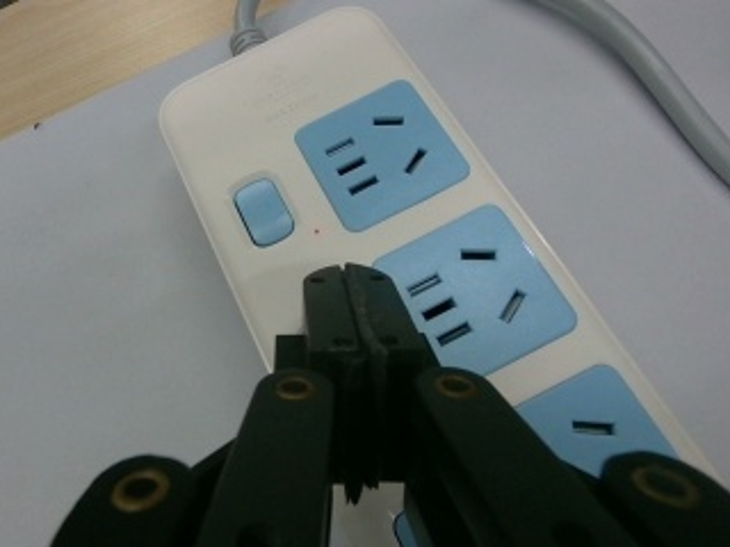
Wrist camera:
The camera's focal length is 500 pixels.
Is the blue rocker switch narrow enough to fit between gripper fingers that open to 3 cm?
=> Yes.
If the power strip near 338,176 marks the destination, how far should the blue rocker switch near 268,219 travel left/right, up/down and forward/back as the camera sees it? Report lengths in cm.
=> right 1.8, up 1.1, forward 0.0
